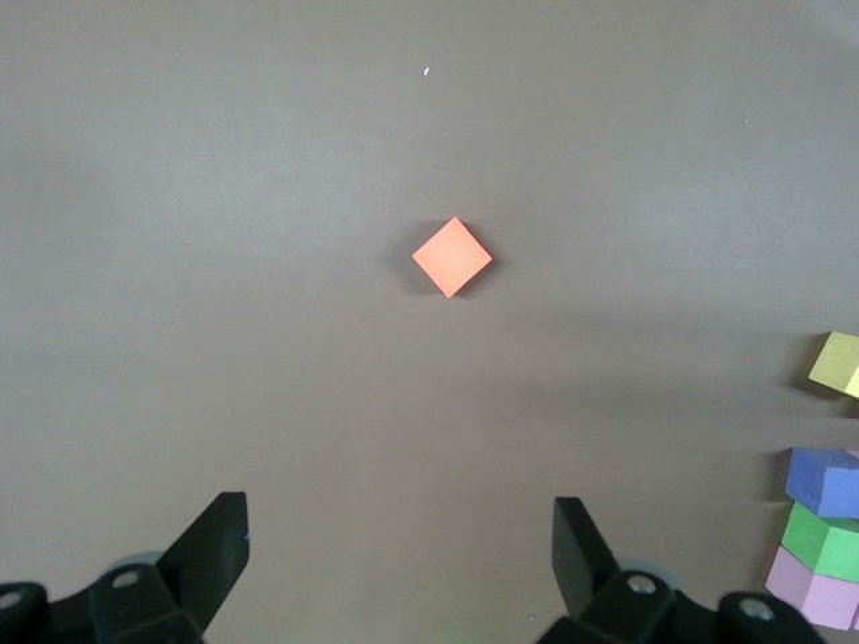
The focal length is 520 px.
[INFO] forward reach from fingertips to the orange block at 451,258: 39.6 centimetres
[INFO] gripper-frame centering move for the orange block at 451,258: 2.8 centimetres to the right and 10.1 centimetres up
